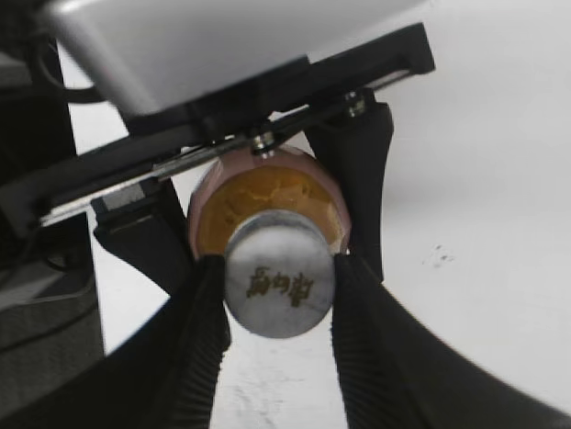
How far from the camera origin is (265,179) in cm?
14.7

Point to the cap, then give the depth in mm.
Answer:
[280,285], 110 mm

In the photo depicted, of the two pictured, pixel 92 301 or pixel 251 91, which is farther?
pixel 92 301

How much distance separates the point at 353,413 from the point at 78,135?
0.921 ft

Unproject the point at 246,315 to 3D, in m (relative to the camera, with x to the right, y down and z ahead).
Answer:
(-0.010, 0.025, 0.112)

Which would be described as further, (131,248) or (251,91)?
(131,248)

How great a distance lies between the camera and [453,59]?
32.1 centimetres

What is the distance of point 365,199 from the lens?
6.51 inches

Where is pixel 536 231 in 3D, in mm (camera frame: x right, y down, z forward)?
(195, 13, 353)

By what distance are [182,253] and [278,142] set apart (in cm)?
5.1

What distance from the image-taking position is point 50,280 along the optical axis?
83.8cm

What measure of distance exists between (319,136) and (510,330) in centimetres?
28.7

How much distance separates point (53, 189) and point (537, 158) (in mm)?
331

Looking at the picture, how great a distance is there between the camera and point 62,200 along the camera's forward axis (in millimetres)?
151

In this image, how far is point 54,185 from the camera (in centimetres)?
14.5

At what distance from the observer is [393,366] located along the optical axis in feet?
0.238

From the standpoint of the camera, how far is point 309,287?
11.1 centimetres

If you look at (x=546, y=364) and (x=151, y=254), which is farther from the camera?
(x=546, y=364)
